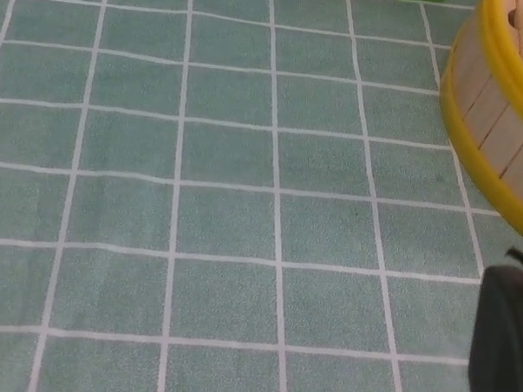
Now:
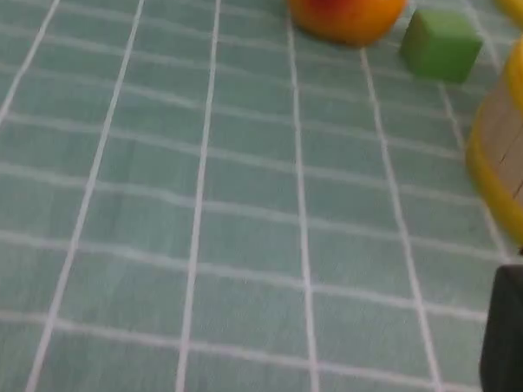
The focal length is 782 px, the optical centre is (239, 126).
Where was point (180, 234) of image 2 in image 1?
[160, 221]
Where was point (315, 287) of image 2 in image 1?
[285, 264]
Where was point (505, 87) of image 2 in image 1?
[477, 36]
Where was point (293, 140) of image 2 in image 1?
[269, 94]
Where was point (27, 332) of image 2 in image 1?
[23, 344]
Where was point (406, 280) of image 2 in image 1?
[372, 247]
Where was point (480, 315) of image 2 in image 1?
[438, 277]
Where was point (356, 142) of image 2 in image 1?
[332, 90]
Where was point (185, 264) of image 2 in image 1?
[164, 254]
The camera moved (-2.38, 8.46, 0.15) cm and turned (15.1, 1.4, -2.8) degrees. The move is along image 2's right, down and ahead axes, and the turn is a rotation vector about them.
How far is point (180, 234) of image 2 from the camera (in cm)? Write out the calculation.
Same point in image 1: (160, 221)
Lens distortion: small
Without the rotation = (160, 221) rotated by (-15.1, -1.4, 2.8) degrees = (124, 438)
Parallax in y = 438 - 234 = 204 px
Pixels from centre = 438 - 126 = 312 px
Depth = (focal length * move down - pixels from centre * move ahead) / parallax = (782 * 8.46 - 312 * 0.15) / 204 = (6615.72 - 46.8) / 204 = 6568.92 / 204 = 32.2 cm
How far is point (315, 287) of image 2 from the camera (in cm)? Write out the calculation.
Same point in image 1: (285, 264)
Lens distortion: small
Without the rotation = (285, 264) rotated by (-15.1, -1.4, 2.8) degrees = (256, 494)
Parallax in y = 494 - 287 = 207 px
Pixels from centre = 494 - 126 = 368 px
Depth = (focal length * move down - pixels from centre * move ahead) / parallax = (782 * 8.46 - 368 * 0.15) / 207 = (6615.72 - 55.2) / 207 = 6560.52 / 207 = 31.7 cm
